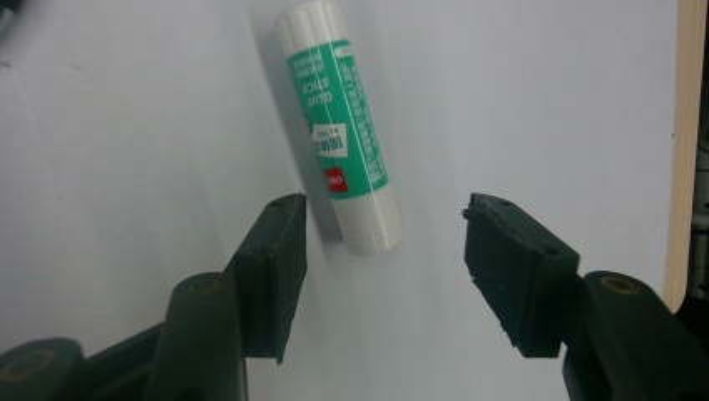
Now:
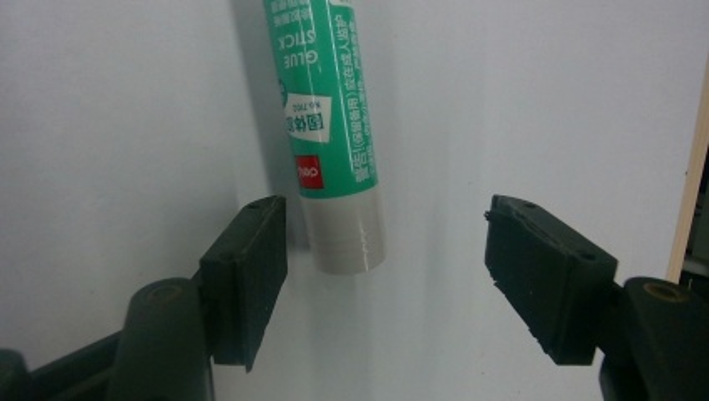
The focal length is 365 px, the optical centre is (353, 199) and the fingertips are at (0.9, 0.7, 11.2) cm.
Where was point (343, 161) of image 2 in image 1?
[360, 169]
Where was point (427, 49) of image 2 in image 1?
[414, 69]
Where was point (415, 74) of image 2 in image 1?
[408, 90]
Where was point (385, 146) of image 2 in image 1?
[391, 150]
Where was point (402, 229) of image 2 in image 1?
[413, 215]
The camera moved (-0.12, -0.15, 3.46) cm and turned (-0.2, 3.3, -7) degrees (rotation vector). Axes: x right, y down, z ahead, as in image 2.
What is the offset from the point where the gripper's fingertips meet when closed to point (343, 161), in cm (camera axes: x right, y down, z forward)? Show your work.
Same point in image 1: (360, 169)
Lens distortion: small
Without the rotation = (360, 169) rotated by (0.2, -3.3, 7) degrees = (343, 168)
Parallax in y = 168 - 161 = 7 px, too small to triangulate
Depth ≈ 10.1 cm
Right of the camera = (x - centre x) * depth / focal length = (343 - 353) * 10.1 / 365 = -0.3 cm
Down from the camera = (y - centre y) * depth / focal length = (161 - 199) * 10.1 / 365 = -1.1 cm
Offset = (right, down, depth) - fingertips = (-0.3, -1.1, 10.1) - (0.9, 0.7, 11.2) = (-1.2, -1.8, -1.1) cm
Would closing now pinch that exact spot? no
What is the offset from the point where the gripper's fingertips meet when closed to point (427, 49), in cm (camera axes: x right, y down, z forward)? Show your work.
Same point in image 1: (414, 69)
Lens distortion: small
Without the rotation = (414, 69) rotated by (0.2, -3.3, 7) degrees = (408, 76)
Parallax in y = 76 - 49 = 27 px
Pixels from centre = 76 - 199 = -123 px
Depth = (focal length * move down - pixels from centre * move ahead) / parallax = (365 * (-0.15) - (-123) * 3.46) / 27 = (-54.75 - (-425.58)) / 27 = 370.83 / 27 = 13.7 cm
Right of the camera = (x - centre x) * depth / focal length = (427 - 353) * 13.7 / 365 = 2.8 cm
Down from the camera = (y - centre y) * depth / focal length = (49 - 199) * 13.7 / 365 = -5.6 cm
Offset = (right, down, depth) - fingertips = (2.8, -5.6, 13.7) - (0.9, 0.7, 11.2) = (1.9, -6.3, 2.5) cm
Would closing now pinch that exact spot? no
